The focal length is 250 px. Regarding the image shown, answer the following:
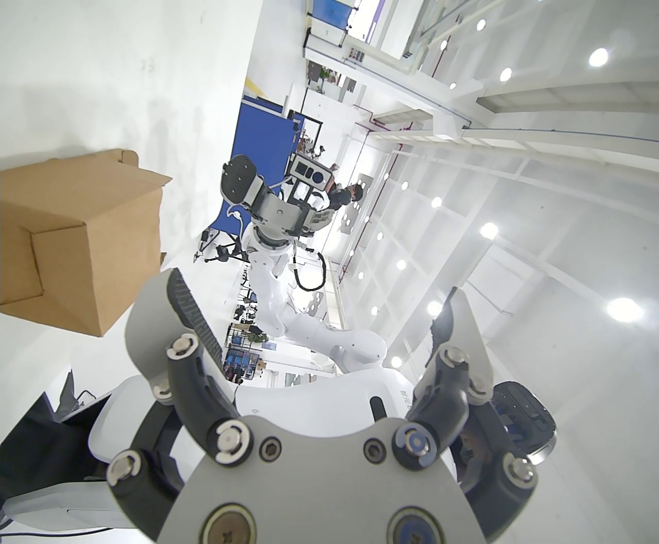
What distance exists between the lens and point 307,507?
1.99 inches

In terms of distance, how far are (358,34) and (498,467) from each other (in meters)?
7.45

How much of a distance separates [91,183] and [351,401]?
1.580 ft

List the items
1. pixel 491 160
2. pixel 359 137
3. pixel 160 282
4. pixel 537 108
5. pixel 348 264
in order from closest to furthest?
1. pixel 160 282
2. pixel 537 108
3. pixel 491 160
4. pixel 359 137
5. pixel 348 264

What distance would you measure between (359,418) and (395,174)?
26.166 feet

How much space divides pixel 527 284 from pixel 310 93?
6459mm

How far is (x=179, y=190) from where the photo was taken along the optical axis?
0.40 meters

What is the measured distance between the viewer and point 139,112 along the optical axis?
0.24 m

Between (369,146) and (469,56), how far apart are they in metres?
2.92

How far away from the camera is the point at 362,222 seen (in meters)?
7.80

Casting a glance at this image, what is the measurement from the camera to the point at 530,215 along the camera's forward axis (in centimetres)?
425.6

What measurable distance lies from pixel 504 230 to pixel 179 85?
574.9 centimetres

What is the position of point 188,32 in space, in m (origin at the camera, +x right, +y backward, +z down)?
(-0.162, -0.276, -0.301)

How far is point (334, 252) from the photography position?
811.4 cm

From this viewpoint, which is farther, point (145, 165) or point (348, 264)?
point (348, 264)

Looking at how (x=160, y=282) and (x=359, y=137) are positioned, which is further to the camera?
(x=359, y=137)

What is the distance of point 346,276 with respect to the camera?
8269 millimetres

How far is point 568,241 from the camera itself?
3.67 meters

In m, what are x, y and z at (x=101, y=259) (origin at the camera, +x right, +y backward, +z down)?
(-0.129, -0.138, -0.011)

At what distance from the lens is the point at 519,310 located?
4106 millimetres

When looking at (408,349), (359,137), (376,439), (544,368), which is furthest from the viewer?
(359,137)

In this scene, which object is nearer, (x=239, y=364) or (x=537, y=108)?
(x=537, y=108)

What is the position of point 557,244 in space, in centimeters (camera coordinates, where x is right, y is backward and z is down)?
(385.2, -380.3, -56.3)
